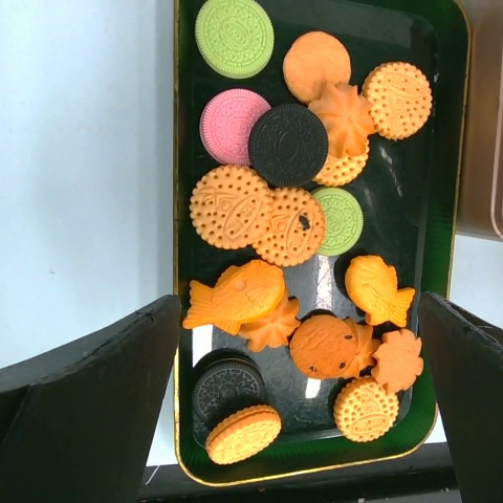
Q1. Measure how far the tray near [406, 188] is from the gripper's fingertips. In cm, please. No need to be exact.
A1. Approx. 17 cm

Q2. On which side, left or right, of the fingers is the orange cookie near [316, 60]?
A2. Right

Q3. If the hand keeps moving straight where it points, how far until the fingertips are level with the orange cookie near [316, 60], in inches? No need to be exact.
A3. Approx. 6 in

